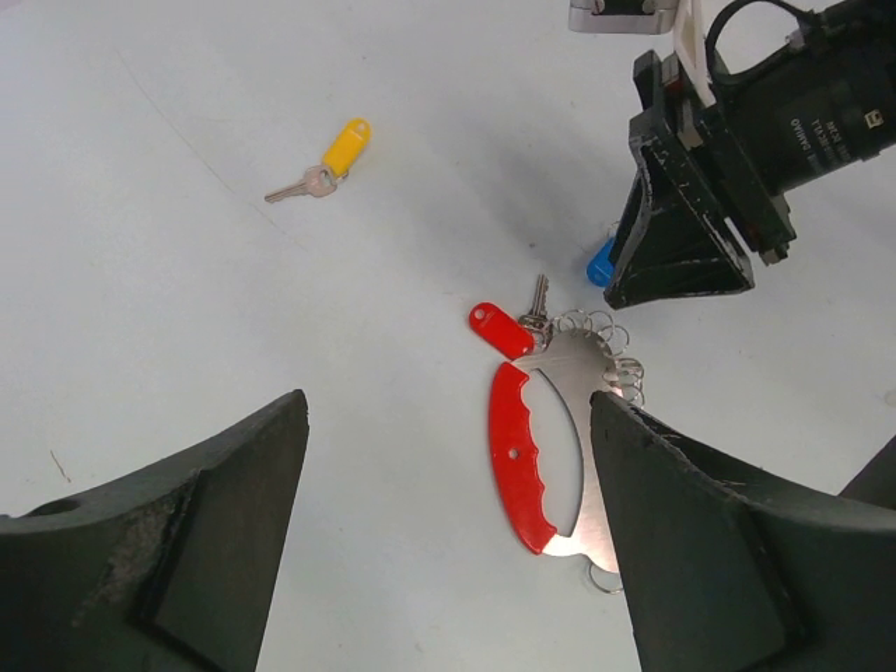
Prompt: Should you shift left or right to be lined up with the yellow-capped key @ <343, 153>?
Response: left

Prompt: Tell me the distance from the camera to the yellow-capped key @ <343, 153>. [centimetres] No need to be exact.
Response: 40 centimeters

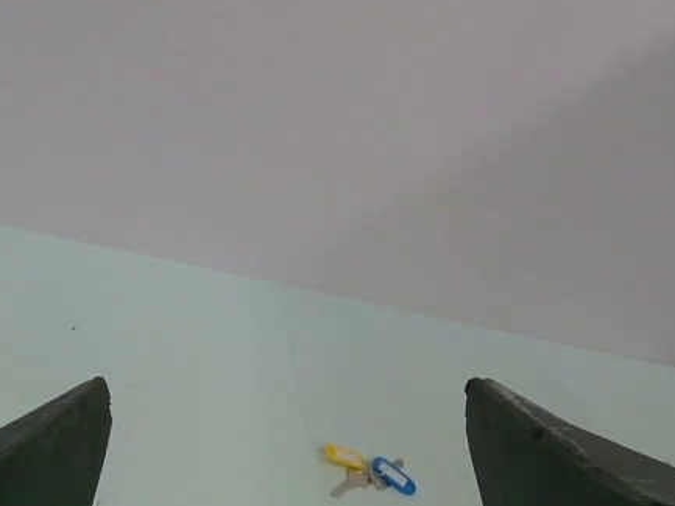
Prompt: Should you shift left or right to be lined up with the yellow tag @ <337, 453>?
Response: right

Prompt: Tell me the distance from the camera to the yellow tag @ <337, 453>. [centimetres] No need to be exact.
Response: 58 centimeters

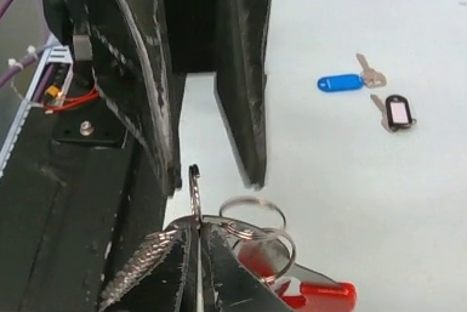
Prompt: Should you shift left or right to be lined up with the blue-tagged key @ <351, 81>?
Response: right

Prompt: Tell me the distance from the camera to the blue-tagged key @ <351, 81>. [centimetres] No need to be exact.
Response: 50 centimeters

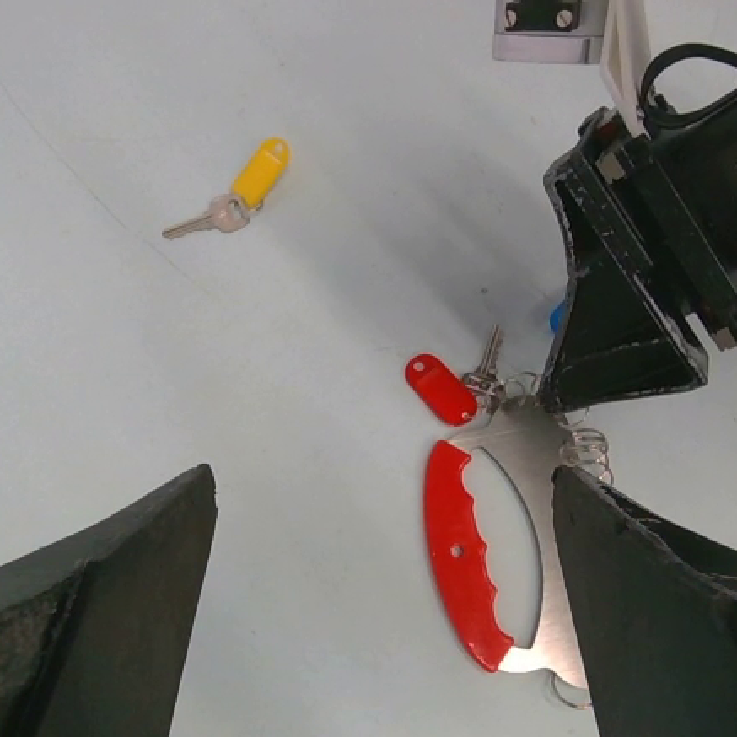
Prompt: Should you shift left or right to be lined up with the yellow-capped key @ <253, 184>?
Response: left

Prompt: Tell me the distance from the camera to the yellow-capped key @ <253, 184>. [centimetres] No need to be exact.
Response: 40 centimeters

